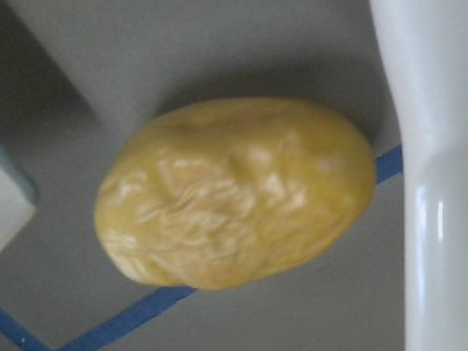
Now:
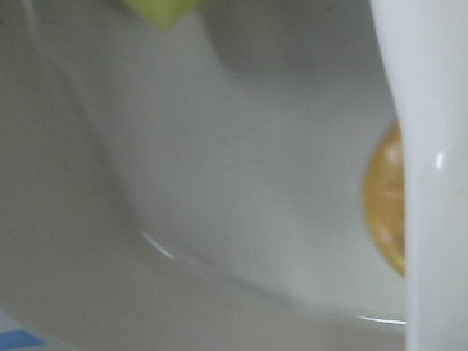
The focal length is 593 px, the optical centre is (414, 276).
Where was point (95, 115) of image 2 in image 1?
out of view
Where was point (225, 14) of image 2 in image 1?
out of view
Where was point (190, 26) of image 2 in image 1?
out of view
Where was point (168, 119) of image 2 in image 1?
out of view
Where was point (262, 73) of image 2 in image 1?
out of view
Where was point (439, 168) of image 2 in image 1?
moved
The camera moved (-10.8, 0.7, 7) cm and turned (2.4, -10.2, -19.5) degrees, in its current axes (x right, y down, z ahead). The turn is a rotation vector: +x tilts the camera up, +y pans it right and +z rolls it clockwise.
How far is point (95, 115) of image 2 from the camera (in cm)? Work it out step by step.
Match in image 1: out of view, so can't triangulate
Estimated depth ≈ 22.1 cm
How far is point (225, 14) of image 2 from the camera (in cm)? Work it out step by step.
Match in image 1: out of view, so can't triangulate
Estimated depth ≈ 19.2 cm
